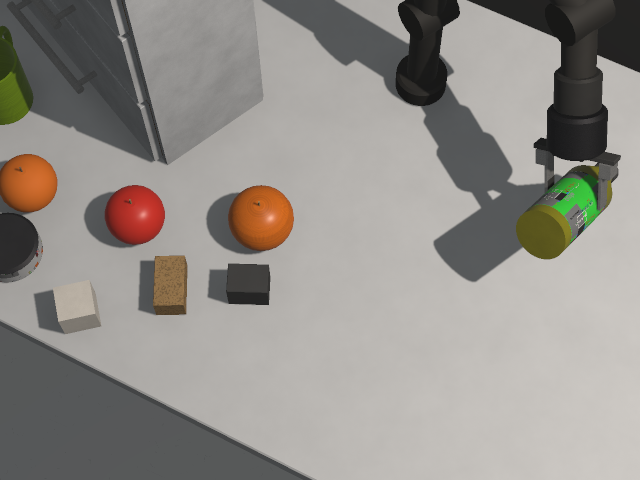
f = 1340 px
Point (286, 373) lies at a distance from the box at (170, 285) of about 0.18 meters.
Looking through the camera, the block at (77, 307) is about 1.64 meters away.
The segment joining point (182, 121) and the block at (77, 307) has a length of 0.27 meters.
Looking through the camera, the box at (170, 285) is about 1.67 meters away.
